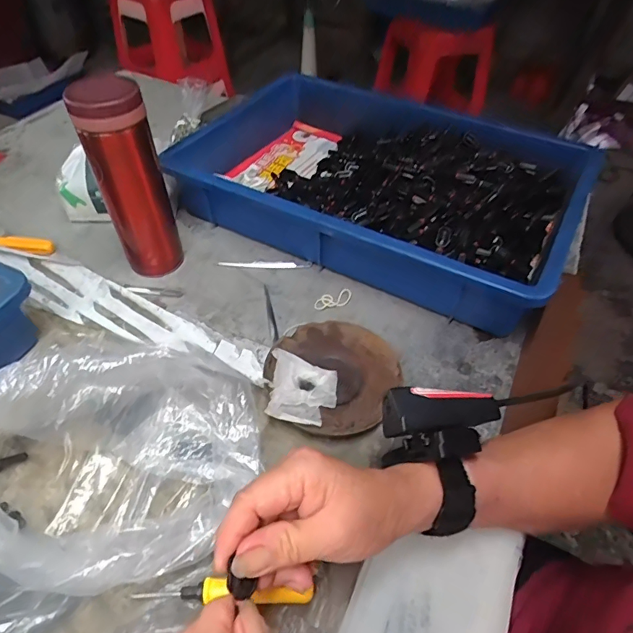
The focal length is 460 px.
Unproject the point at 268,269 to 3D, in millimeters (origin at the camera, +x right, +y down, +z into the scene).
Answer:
(-53, -52, 513)

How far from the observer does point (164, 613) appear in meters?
0.282

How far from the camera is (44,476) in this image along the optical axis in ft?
1.188

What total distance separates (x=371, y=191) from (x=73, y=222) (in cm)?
35.6

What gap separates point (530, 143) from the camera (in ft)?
1.908

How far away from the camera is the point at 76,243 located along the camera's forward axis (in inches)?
21.29

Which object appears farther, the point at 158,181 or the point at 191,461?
the point at 158,181

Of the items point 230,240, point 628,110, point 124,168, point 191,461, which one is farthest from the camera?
point 628,110

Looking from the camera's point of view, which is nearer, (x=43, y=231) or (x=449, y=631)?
(x=449, y=631)

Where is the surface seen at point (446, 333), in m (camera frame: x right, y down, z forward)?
(0.130, 0.017, 0.460)

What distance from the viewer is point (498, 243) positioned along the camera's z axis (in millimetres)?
476

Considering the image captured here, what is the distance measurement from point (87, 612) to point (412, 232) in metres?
0.413

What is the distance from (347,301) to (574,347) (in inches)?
42.88

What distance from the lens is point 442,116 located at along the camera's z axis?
23.47 inches

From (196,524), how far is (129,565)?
0.047 meters

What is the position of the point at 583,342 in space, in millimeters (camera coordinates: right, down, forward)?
(760, 73, 1319)

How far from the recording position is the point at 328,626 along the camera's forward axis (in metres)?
0.292

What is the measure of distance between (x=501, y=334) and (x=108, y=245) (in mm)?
444

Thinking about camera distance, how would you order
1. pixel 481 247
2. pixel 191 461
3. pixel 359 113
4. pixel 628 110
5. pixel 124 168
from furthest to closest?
pixel 628 110
pixel 359 113
pixel 481 247
pixel 124 168
pixel 191 461

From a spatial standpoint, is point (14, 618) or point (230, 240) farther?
point (230, 240)

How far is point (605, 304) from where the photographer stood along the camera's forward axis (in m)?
1.345

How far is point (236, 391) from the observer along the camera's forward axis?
13.76 inches

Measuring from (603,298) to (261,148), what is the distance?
1143 millimetres
